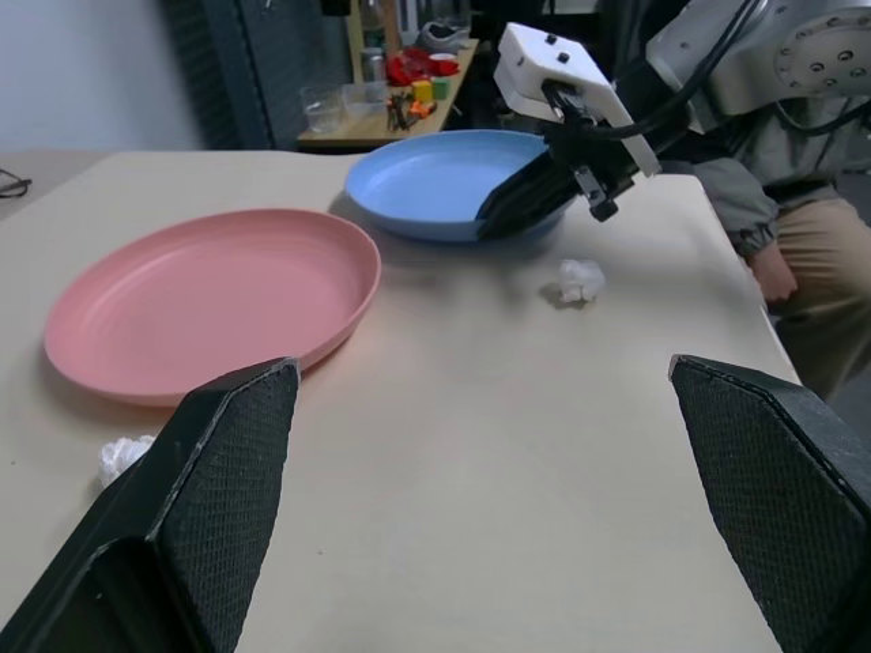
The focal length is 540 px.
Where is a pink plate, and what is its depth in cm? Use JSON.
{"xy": [212, 295], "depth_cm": 34.0}
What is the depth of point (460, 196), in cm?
44.1
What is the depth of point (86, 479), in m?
0.24
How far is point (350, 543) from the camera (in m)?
0.21
